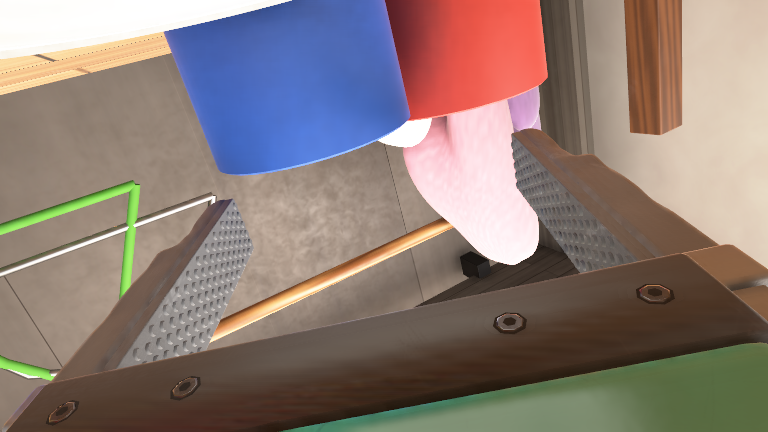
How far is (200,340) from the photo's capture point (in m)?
0.136

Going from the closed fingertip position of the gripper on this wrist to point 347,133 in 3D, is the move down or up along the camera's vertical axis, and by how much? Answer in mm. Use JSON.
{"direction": "up", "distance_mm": 18}

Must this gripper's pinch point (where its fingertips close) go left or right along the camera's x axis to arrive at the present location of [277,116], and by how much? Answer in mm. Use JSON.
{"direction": "left", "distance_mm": 31}

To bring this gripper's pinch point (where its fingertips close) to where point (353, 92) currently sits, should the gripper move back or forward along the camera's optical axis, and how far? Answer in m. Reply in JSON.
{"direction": "back", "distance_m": 0.034}

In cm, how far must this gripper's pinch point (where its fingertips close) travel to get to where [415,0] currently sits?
8.7

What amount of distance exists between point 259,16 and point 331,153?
0.150ft

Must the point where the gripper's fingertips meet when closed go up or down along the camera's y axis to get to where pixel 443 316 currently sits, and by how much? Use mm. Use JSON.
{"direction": "down", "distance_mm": 25}

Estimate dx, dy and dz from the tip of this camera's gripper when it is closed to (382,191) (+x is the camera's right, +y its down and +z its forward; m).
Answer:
(-0.002, -0.083, 1.549)

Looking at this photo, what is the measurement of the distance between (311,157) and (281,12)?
0.044 metres

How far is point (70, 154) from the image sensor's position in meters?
1.267

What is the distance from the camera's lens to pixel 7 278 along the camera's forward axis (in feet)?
4.159

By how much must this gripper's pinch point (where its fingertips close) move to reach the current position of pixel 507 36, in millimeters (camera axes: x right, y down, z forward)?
(59, -72, 23)

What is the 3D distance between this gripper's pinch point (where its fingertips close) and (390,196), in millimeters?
1571

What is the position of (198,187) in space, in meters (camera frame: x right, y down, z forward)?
(-0.575, -0.088, 1.436)

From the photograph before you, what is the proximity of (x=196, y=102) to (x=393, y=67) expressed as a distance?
0.070 metres

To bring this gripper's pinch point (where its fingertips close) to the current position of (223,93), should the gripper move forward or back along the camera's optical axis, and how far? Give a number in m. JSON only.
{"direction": "back", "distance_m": 0.038}

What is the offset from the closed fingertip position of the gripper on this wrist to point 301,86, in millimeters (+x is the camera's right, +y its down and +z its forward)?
(-22, -31, -41)

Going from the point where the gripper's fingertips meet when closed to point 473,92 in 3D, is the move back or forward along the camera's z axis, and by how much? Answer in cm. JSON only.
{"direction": "forward", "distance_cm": 2.8}

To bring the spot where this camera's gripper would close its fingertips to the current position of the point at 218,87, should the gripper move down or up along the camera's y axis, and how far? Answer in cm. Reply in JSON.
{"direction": "up", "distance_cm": 3.2}

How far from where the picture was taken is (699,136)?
176.8 cm
